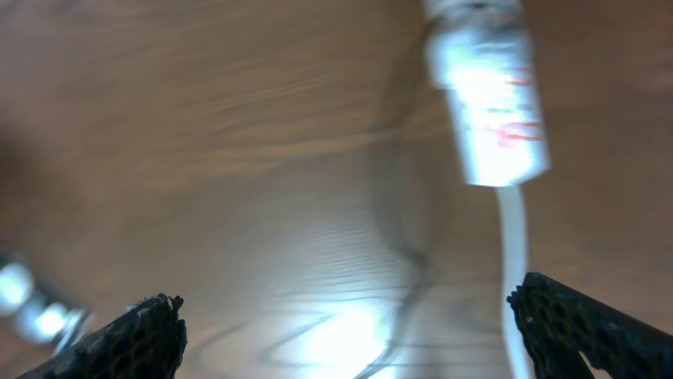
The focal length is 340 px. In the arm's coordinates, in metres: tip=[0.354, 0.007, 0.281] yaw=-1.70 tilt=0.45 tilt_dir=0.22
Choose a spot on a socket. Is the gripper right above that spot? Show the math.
Socket: pixel (490, 105)
Going straight down, the gripper lands at: (376, 218)
Error right in the image ≈ 0.111 m
Error up in the image ≈ 0.115 m
Image right, in the arm's axes = (cos(yaw), sin(yaw)) = (cos(-1.70), sin(-1.70)) = (-0.129, -0.992)
Image up, in the arm's axes = (-sin(yaw), cos(yaw)) = (0.992, -0.129)
Move = error right · image right + error up · image up = 0.111 · (-0.129, -0.992) + 0.115 · (0.992, -0.129) = (0.100, -0.125) m
Target = tip + move = (0.354, 0.007) + (0.100, -0.125) = (0.454, -0.118) m
Distance to move = √(0.100² + (-0.125)²) = 0.160 m
Lined up (within 0.02 m)? 0.160 ≥ 0.02, so no
